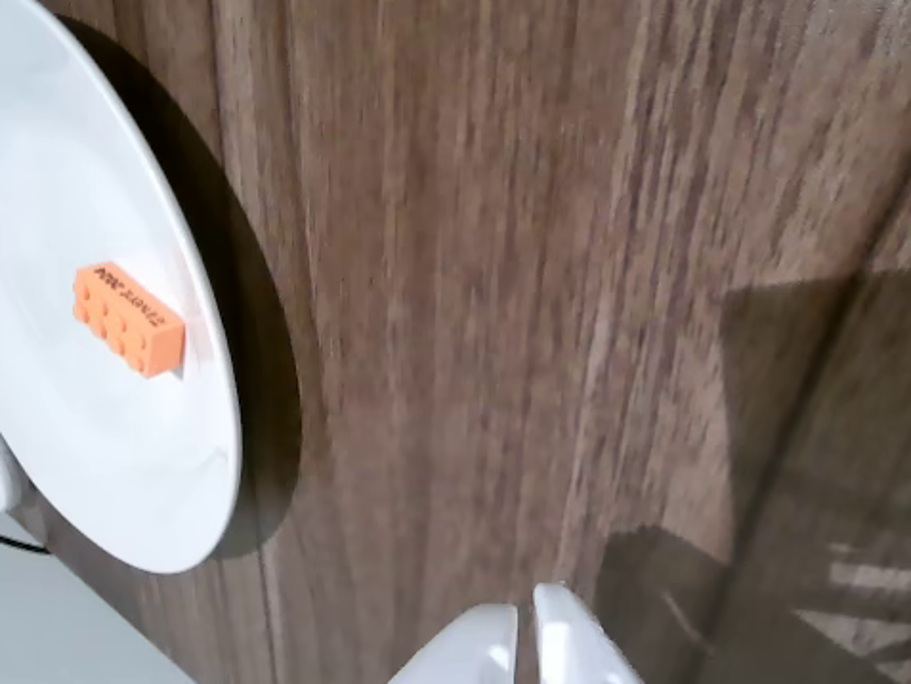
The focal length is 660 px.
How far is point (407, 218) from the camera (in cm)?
14.0
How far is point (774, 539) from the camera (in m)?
0.113
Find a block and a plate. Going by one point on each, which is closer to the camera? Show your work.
Block: at (127, 318), depth ~ 19.4 cm
Plate: at (4, 151), depth ~ 22.6 cm
Depths: 19.4 < 22.6
Closer to the camera: block
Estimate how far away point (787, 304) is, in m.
0.100
